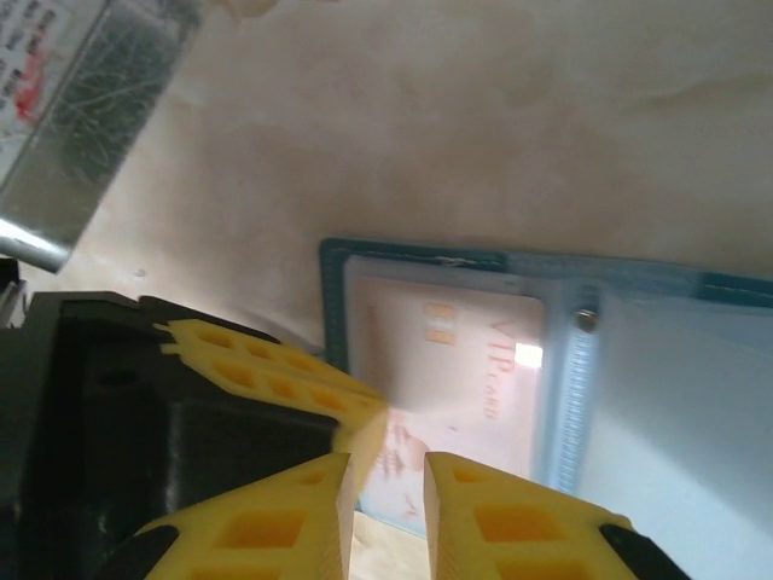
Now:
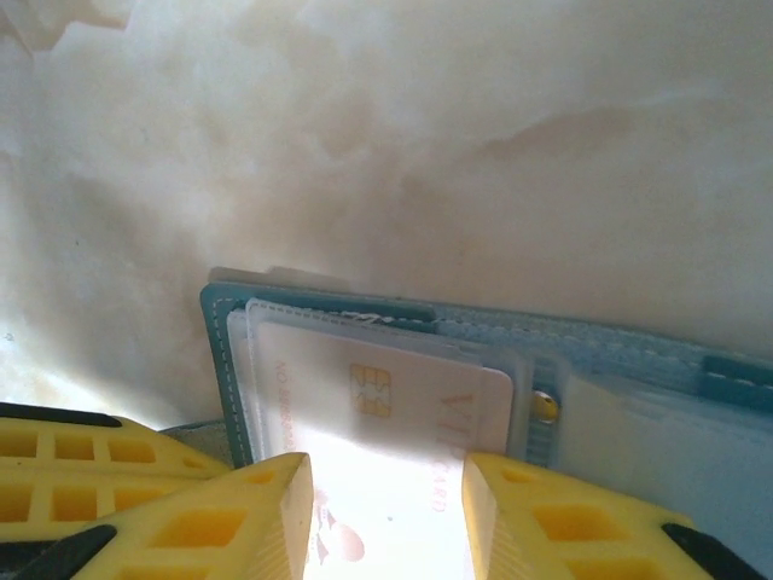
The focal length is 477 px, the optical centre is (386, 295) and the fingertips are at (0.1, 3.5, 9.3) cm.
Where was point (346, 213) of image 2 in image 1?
[518, 154]
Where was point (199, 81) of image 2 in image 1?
[402, 43]
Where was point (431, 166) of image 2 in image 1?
[601, 117]
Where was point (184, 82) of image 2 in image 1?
[387, 44]
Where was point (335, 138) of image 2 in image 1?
[518, 94]
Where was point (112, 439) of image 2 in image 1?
[280, 351]
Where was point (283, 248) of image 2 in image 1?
[453, 183]
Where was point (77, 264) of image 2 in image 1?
[235, 201]
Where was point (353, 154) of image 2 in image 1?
[532, 106]
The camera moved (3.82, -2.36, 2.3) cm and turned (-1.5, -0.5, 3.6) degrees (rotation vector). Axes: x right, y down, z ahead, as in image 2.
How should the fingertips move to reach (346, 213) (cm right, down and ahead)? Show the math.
In image 1: (518, 154)
Lens distortion: small
Without the rotation = (518, 154) rotated by (1.5, 0.5, -3.6) degrees = (514, 132)
Shift in x = 514 − 346 = 168 px
Pixels from centre = 514 − 386 = 128 px
Depth = (focal length × move right − pixels from centre × move ahead) / shift = (477 × 3.82 − 128 × 2.3) / 168 = (1822.14 − 294.4) / 168 = 1527.74 / 168 = 9.1 cm
Right of the camera = (x − centre x) × depth / focal length = (346 − 386) × 9.1 / 477 = -0.8 cm
Down from the camera = (y − centre y) × depth / focal length = (213 − 295) × 9.1 / 477 = -1.6 cm
Offset = (right, down, depth) − fingertips = (-0.8, -1.6, 9.1) − (0.1, 3.5, 9.3) = (-0.9, -5.1, -0.2) cm
Between the fingers? no
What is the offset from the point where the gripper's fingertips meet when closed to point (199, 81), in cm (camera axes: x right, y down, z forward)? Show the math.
In image 1: (402, 43)
Lens distortion: small
Without the rotation = (402, 43) rotated by (1.5, 0.5, -3.6) degrees = (390, 26)
Shift in x = 390 − 199 = 191 px
Pixels from centre = 390 − 386 = 4 px
Depth = (focal length × move right − pixels from centre × move ahead) / shift = (477 × 3.82 − 4 × 2.3) / 191 = (1822.14 − 9.2) / 191 = 1812.94 / 191 = 9.5 cm
Right of the camera = (x − centre x) × depth / focal length = (199 − 386) × 9.5 / 477 = -3.7 cm
Down from the camera = (y − centre y) × depth / focal length = (81 − 295) × 9.5 / 477 = -4.3 cm
Offset = (right, down, depth) − fingertips = (-3.7, -4.3, 9.5) − (0.1, 3.5, 9.3) = (-3.8, -7.8, 0.2) cm
Between the fingers? no
